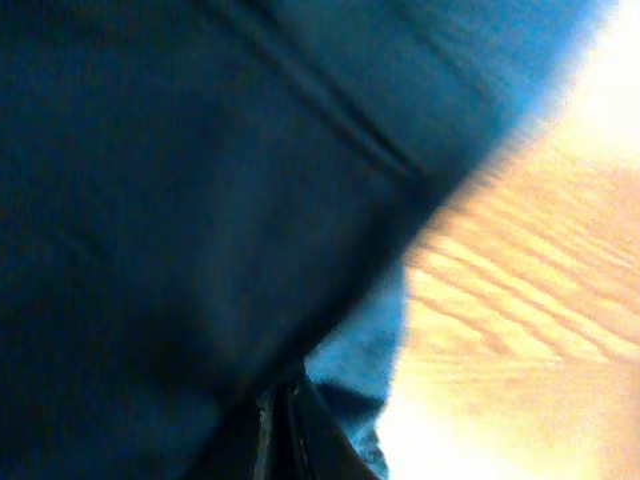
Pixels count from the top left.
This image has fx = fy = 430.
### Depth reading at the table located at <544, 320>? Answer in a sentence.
The z-distance from the camera to the table located at <544, 320> is 31.1 cm.

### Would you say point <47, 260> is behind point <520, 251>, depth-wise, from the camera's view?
no

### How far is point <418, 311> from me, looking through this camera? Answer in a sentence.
Seen from the camera, point <418, 311> lies at a depth of 21.8 cm.

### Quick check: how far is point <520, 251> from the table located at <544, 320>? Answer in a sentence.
The real-world distance between point <520, 251> and the table located at <544, 320> is approximately 7.4 cm.

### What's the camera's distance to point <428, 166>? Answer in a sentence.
The camera sees point <428, 166> at a depth of 20.1 cm.

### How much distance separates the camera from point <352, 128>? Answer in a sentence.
The range from the camera to point <352, 128> is 17.4 cm.

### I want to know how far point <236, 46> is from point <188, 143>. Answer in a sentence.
A straight line from point <236, 46> to point <188, 143> would be 3.5 cm long.

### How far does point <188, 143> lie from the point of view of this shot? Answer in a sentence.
By my estimate, point <188, 143> is 13.4 cm from the camera.

